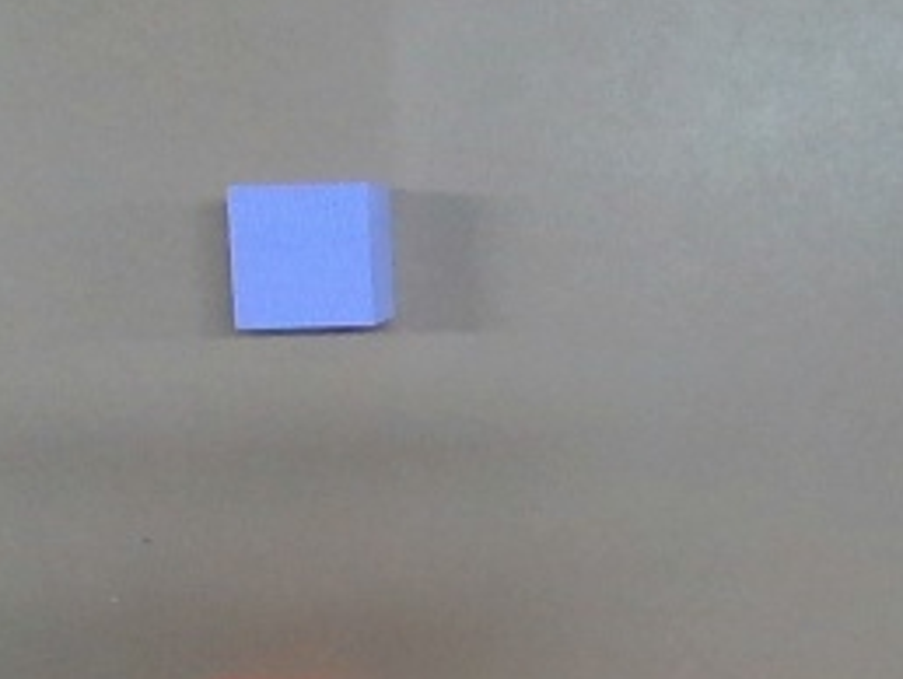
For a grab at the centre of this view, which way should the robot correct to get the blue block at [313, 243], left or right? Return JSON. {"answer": "left"}
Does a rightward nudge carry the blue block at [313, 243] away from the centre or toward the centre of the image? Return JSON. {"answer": "toward the centre"}
